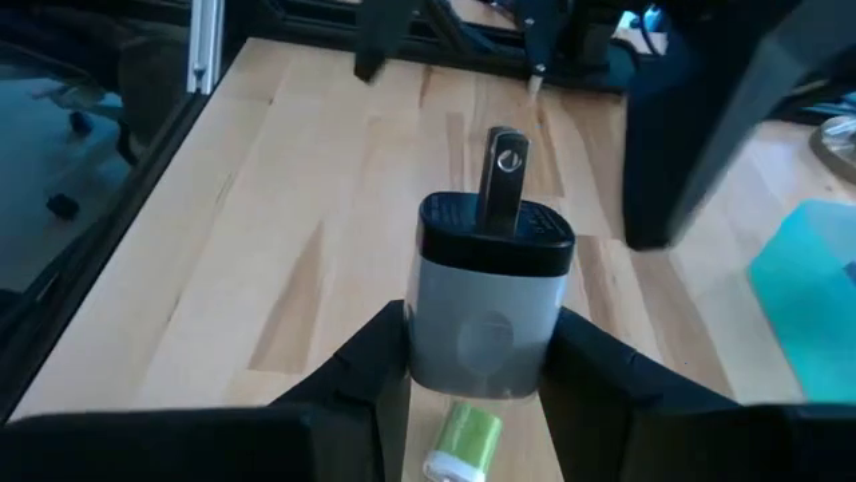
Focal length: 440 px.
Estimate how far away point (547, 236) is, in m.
0.077
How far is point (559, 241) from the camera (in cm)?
7.6
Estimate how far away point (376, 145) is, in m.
0.376
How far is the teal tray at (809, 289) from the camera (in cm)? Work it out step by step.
True size ≈ 12.9 cm
Edges: (801, 202), (801, 388)
Size in pixels = 388 - 202 = 186 px
Distance = focal length × true size / size in pixels = 440 × 12.9 / 186 = 30.5 cm
